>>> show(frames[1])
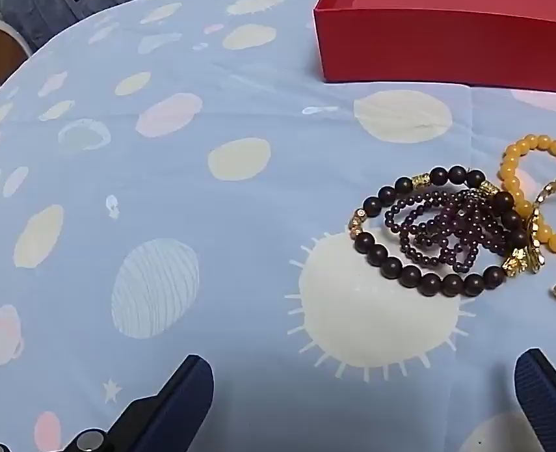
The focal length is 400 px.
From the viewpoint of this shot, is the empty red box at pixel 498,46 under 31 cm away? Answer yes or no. Yes.
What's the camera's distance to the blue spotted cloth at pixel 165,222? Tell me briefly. Roughly 19.1 cm.
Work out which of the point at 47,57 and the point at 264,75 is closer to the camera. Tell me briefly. The point at 264,75 is in front.
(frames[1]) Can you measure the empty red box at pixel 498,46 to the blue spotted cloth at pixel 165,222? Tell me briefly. I'd say 20.0 cm.
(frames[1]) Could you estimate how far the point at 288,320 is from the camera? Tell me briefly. 14.4 cm from the camera.
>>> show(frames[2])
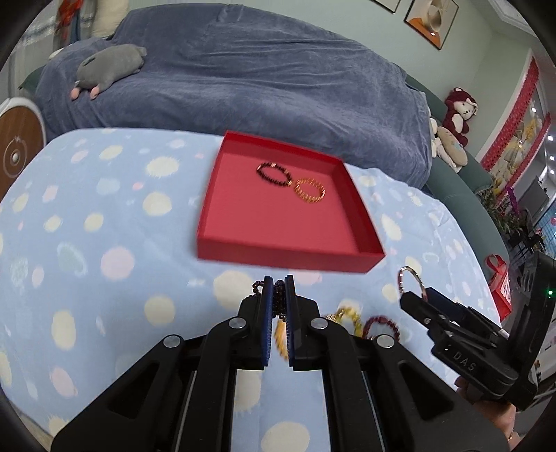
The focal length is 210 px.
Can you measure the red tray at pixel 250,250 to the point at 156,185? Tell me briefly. 19.5 cm
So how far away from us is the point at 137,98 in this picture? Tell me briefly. Looks like 61.2 cm.
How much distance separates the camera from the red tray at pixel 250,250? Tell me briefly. 22.8 cm or so.
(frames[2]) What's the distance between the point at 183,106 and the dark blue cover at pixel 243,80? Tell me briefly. 40.7 cm
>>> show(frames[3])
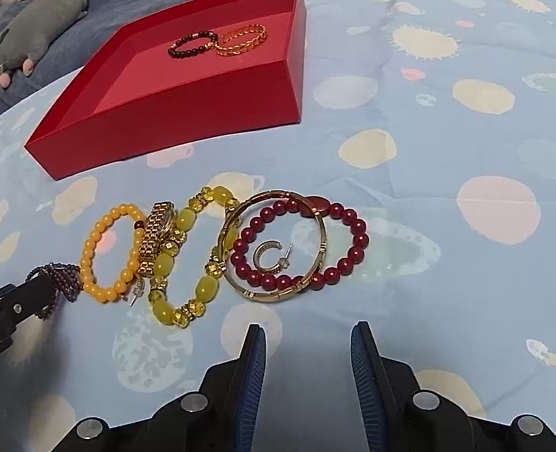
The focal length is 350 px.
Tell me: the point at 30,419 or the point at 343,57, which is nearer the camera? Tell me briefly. It looks like the point at 30,419 is nearer.
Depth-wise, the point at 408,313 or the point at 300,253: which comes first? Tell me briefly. The point at 408,313 is the nearer one.
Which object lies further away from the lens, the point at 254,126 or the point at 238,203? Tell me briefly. The more distant is the point at 254,126.
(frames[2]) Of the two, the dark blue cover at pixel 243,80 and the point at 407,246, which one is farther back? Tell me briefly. It would be the dark blue cover at pixel 243,80.
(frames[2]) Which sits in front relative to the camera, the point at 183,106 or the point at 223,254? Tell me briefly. Closer: the point at 223,254
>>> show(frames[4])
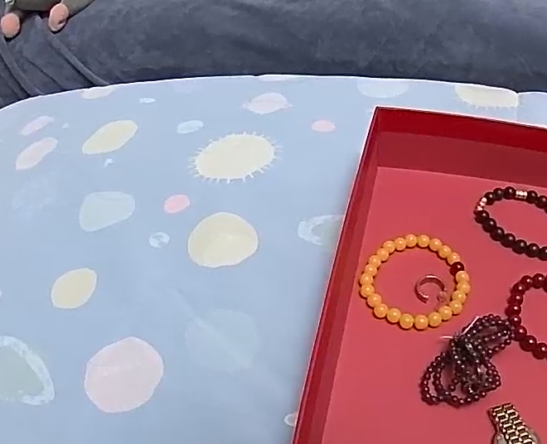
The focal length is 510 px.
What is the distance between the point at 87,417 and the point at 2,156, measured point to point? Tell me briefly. About 34.0 cm, straight-line.
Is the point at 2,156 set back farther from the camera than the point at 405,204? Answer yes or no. Yes.
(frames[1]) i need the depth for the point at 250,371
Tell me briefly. I'd say 13.5 cm.
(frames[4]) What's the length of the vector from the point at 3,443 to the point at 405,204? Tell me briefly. Around 28.3 cm, point to point.
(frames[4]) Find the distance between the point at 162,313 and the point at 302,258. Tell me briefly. Estimated: 8.8 cm.
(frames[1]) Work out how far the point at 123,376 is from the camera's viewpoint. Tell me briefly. Its depth is about 14.5 cm.
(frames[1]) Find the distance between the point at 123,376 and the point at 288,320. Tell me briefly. About 7.2 cm apart.
